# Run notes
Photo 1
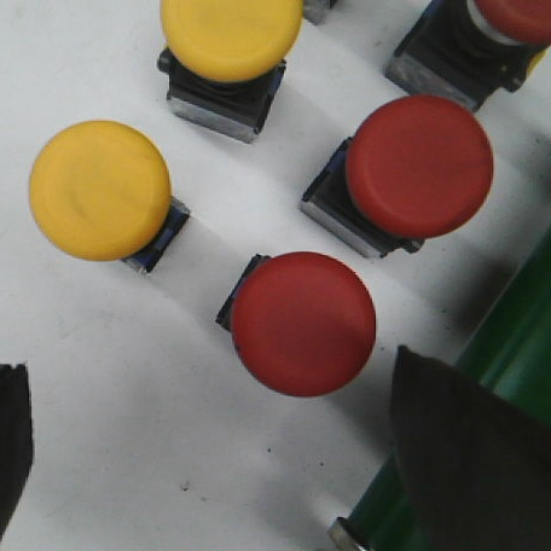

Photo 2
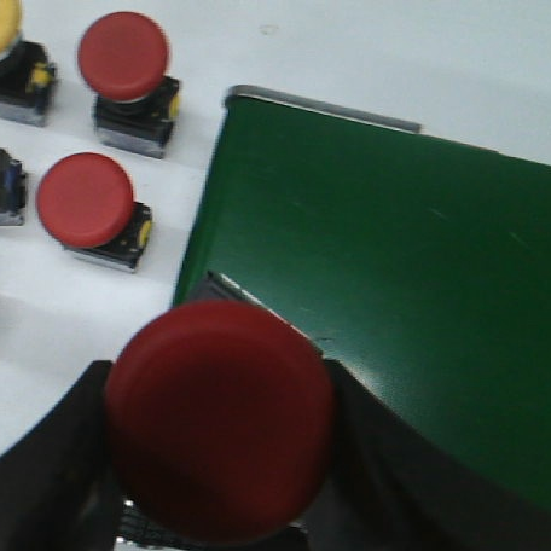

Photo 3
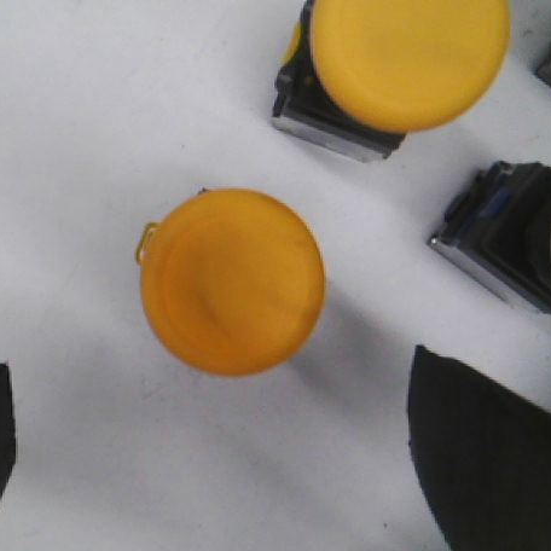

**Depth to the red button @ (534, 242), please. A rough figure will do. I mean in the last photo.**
14 centimetres

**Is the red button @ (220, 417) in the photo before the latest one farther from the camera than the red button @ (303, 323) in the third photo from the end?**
no

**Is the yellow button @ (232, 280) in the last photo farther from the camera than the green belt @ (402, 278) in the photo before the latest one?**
no

